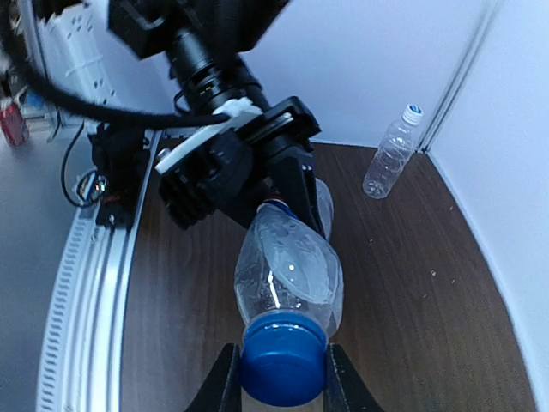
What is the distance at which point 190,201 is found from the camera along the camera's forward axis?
119 millimetres

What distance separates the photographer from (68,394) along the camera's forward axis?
25.3 cm

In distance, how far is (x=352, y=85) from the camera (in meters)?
0.632

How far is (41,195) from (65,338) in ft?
0.965

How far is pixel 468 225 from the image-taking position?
0.605 meters

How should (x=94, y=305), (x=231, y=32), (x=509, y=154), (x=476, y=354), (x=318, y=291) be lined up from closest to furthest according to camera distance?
(x=318, y=291) → (x=231, y=32) → (x=94, y=305) → (x=476, y=354) → (x=509, y=154)

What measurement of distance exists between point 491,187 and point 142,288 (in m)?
0.728

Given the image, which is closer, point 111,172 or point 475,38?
point 111,172

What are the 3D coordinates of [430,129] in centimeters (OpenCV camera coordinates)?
(43.3, -21.5, 73.8)

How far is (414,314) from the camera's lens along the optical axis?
432mm

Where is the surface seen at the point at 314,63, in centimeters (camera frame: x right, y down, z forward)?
(7.7, -30.6, 57.9)

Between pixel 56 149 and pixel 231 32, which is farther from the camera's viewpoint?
pixel 56 149

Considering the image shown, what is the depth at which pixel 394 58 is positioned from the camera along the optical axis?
22.80 inches

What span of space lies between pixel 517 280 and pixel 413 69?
1.767ft

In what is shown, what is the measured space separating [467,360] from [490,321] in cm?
11.3

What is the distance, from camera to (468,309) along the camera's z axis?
453mm

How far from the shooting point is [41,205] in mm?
421

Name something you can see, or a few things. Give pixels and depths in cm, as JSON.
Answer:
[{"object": "white-and-blue cap", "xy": [413, 112], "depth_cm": 43.9}]
